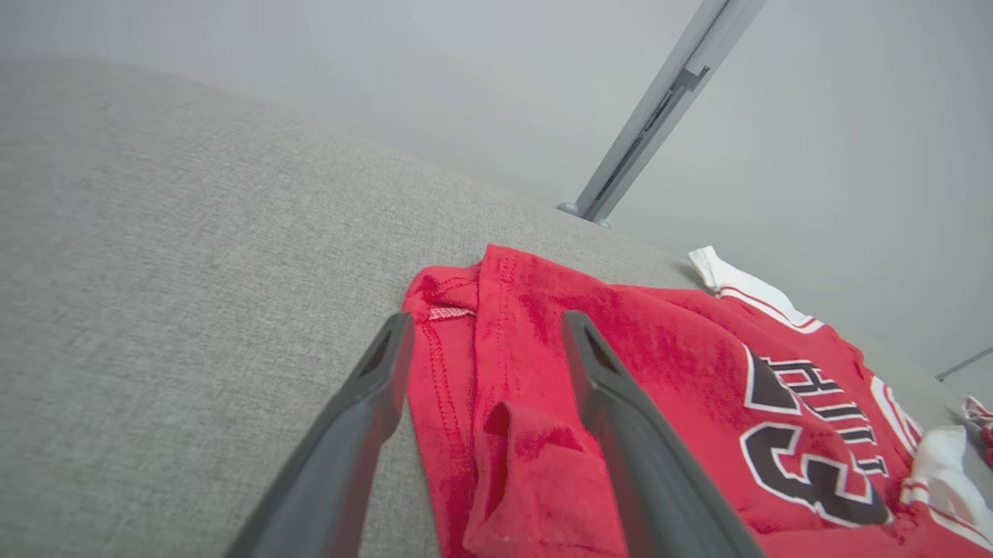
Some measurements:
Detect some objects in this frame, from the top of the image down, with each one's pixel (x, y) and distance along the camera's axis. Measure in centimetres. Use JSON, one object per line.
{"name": "metal pole", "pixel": [716, 26], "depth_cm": 49.0}
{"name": "red sports jersey", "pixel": [787, 418], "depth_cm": 18.6}

